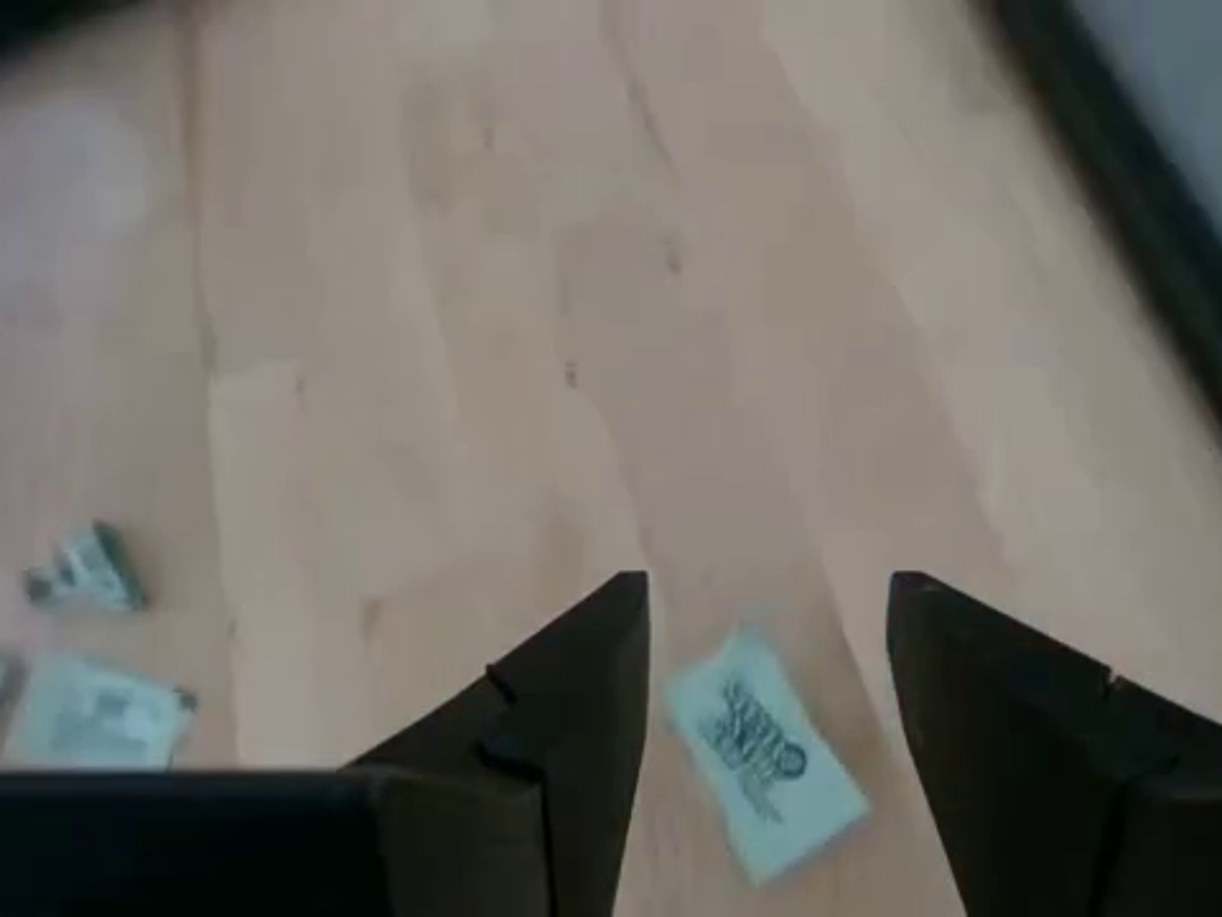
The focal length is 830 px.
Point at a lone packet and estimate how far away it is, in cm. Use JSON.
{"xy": [762, 755], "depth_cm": 21.2}
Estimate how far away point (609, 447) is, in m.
0.252
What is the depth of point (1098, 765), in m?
0.060
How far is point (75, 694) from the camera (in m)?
0.261
